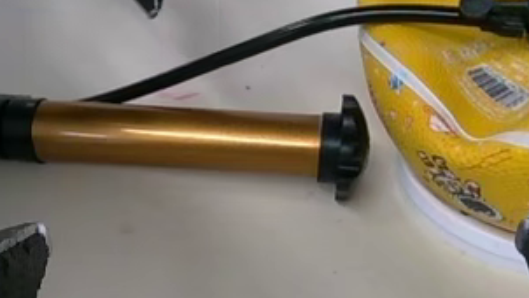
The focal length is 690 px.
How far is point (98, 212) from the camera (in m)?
0.304
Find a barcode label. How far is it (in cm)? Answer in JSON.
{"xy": [505, 92], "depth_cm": 26.9}
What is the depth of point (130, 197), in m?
0.311
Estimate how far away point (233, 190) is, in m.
0.317
